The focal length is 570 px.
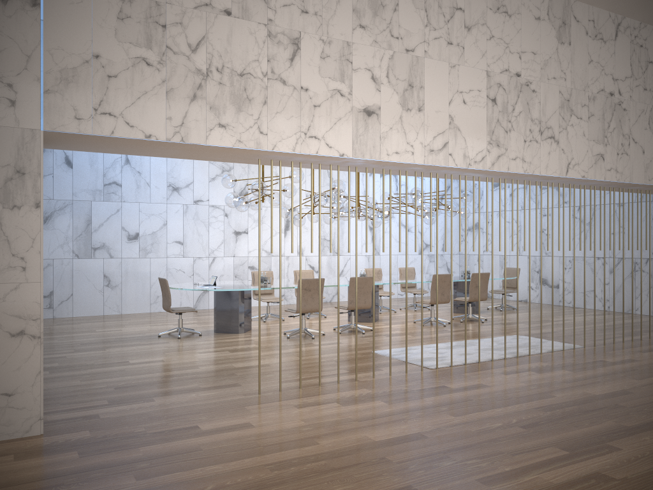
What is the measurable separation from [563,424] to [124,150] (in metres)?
4.84

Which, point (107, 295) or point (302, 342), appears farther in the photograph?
point (107, 295)

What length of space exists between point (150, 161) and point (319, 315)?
322 inches

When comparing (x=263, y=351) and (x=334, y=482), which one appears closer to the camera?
(x=334, y=482)

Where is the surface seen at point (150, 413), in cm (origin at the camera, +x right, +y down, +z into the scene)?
(-162, 155, 521)

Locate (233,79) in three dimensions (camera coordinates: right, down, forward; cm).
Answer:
(-90, -160, 545)

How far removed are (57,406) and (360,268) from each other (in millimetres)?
10898

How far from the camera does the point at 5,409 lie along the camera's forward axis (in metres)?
4.51

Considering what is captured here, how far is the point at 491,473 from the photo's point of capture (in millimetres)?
3852

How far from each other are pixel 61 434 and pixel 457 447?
10.5ft

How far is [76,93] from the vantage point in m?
4.77

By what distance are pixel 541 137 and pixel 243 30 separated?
170 inches

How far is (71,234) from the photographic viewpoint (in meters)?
12.1

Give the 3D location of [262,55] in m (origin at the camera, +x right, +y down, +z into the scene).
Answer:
(-0.64, -1.88, 5.61)

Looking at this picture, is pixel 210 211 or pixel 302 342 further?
pixel 210 211

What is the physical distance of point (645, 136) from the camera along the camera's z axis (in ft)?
28.9

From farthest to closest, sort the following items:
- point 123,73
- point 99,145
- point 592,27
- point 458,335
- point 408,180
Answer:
point 408,180 → point 458,335 → point 592,27 → point 99,145 → point 123,73

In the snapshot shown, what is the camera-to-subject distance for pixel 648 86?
8850 millimetres

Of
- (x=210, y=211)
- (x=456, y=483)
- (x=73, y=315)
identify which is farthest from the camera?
(x=210, y=211)

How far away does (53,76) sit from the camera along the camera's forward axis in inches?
184

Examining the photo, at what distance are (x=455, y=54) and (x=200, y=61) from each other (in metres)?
3.22

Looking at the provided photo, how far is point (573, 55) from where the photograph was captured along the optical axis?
7.95m

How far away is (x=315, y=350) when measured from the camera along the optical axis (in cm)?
831
